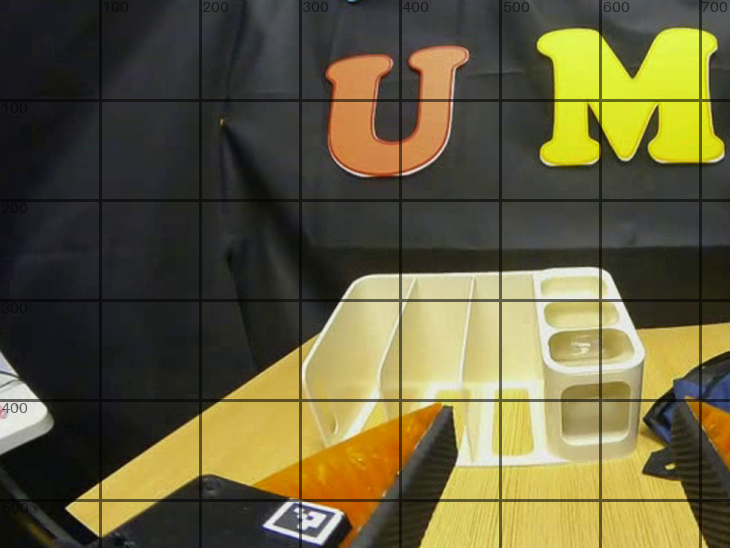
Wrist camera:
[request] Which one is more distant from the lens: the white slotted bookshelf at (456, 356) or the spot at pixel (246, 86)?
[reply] the spot at pixel (246, 86)
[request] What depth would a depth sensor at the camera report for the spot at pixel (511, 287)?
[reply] roughly 53 centimetres
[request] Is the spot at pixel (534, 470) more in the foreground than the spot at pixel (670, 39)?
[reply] yes
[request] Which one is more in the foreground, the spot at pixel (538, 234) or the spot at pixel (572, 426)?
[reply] the spot at pixel (572, 426)
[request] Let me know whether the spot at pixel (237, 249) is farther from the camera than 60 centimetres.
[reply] yes
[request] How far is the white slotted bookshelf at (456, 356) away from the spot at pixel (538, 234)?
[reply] roughly 30 centimetres
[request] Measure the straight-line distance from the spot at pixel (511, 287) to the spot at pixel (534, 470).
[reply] roughly 26 centimetres
